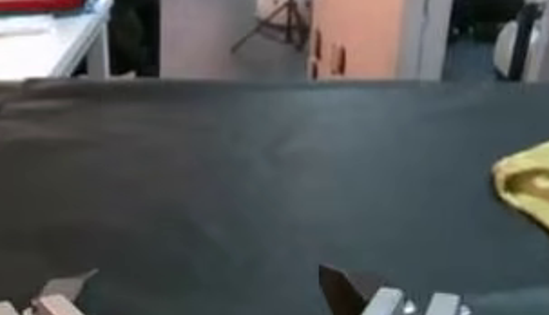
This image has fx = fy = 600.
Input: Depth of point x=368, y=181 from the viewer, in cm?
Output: I'd estimate 52.8 centimetres.
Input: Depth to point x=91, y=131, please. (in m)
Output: Depth: 0.585 metres.
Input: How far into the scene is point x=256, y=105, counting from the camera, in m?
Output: Roughly 0.661 metres.
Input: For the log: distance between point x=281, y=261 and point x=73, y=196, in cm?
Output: Straight line: 18.2 centimetres.
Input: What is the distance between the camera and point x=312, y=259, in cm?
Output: 42.2 centimetres from the camera.
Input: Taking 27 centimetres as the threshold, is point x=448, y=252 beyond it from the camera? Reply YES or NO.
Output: YES
